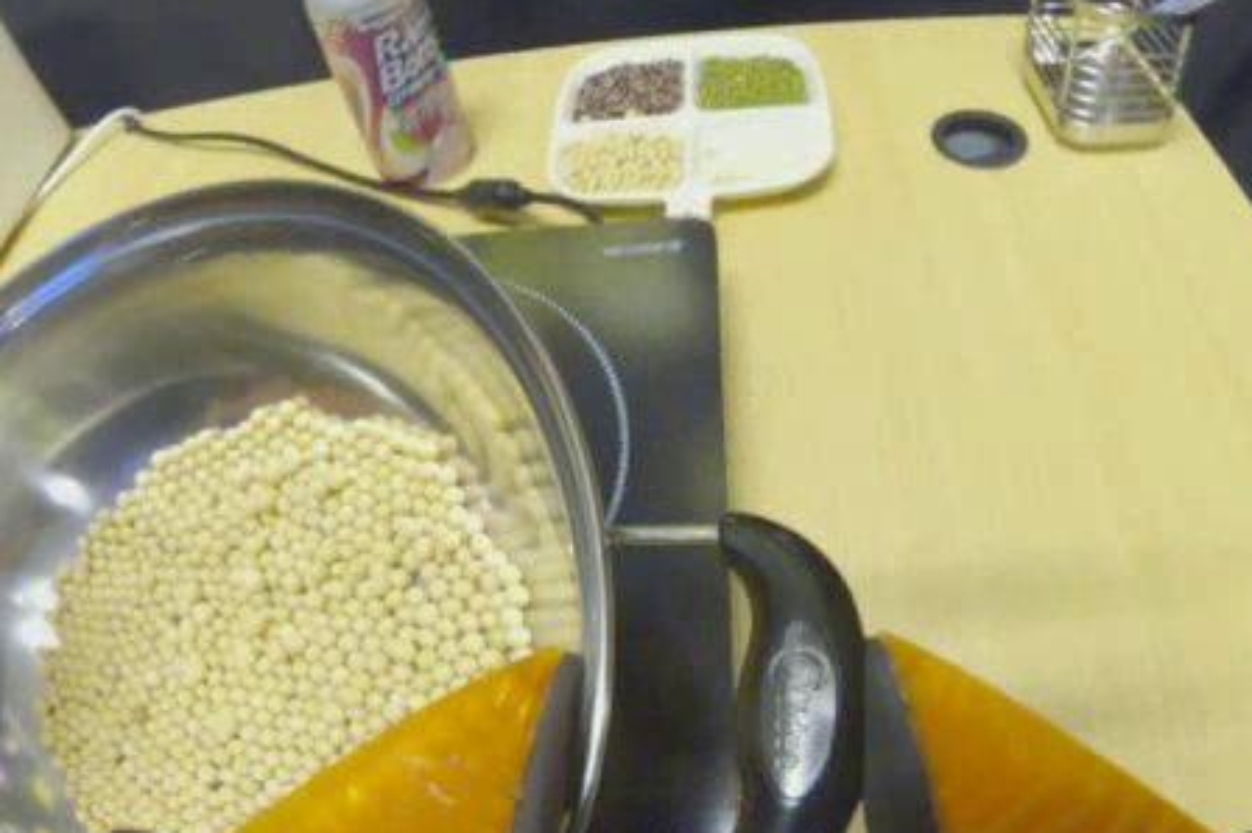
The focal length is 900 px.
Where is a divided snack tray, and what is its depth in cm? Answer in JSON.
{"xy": [700, 155], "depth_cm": 46.4}
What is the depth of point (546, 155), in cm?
50.0
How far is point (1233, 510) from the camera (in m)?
0.289
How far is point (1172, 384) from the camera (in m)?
0.334
